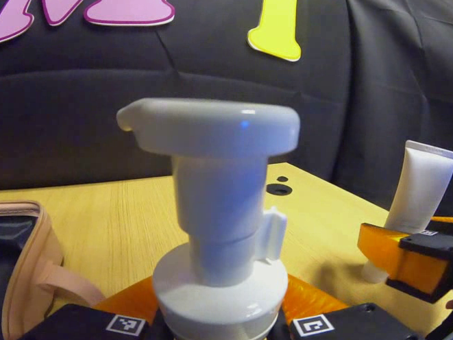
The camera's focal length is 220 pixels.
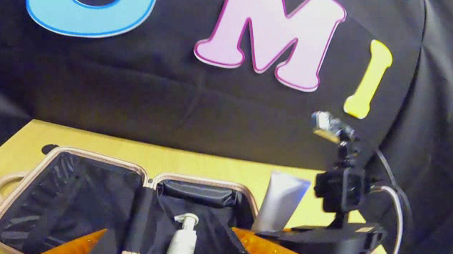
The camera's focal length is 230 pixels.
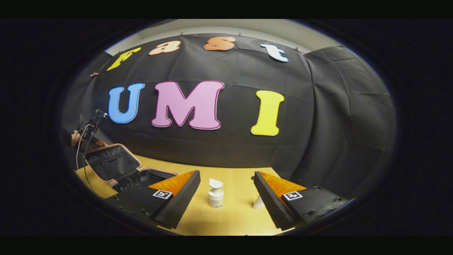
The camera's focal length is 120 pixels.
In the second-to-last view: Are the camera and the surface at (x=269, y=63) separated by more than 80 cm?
no

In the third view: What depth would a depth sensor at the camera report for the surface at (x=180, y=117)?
55.1 cm or so.

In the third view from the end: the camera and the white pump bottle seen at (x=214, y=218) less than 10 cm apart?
yes

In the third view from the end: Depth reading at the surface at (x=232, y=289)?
It's about 7.0 cm away.

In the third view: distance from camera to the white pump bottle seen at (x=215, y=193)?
The camera is 29.7 cm from the white pump bottle seen at (x=215, y=193).

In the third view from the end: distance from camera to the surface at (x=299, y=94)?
It's roughly 45.9 cm from the lens.

